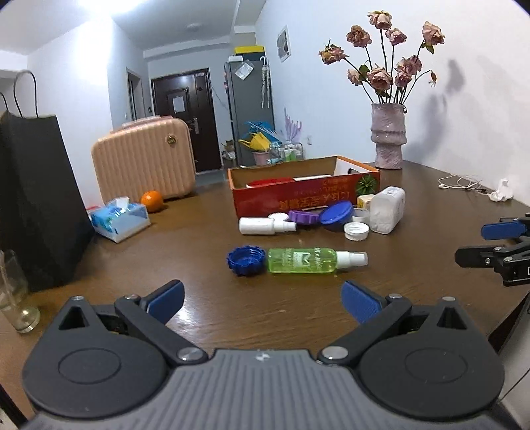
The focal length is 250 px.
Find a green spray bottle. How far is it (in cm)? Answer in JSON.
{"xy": [301, 260], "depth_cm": 30.7}
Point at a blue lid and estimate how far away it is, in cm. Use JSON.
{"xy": [338, 215], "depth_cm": 41.0}
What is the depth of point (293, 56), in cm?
195.3
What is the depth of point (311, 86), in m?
1.803
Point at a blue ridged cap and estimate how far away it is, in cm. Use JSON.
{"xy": [247, 260], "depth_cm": 33.8}
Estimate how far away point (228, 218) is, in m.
0.527
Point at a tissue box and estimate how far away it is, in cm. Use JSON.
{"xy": [119, 220], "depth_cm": 46.9}
